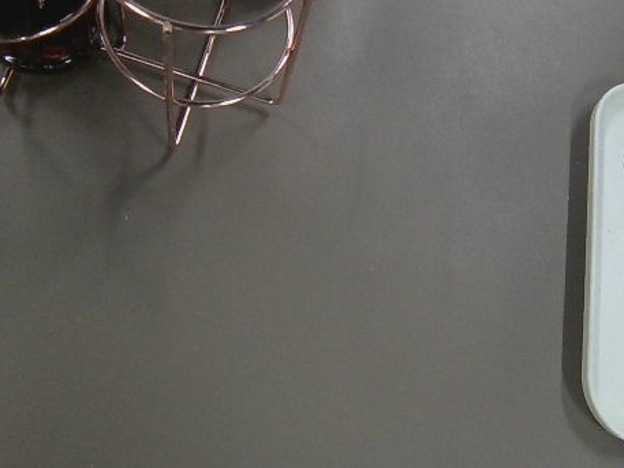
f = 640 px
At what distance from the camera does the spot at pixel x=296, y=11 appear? approximately 14.7 in
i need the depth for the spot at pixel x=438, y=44 approximately 15.3 in
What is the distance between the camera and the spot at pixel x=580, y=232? approximately 14.8 in
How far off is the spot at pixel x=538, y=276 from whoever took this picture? approximately 14.3 in
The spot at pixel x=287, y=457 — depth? approximately 12.2 in
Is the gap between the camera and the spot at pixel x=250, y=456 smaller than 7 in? no
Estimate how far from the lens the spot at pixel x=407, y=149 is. approximately 14.4 in
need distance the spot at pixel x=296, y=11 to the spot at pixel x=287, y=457 approximately 9.7 in
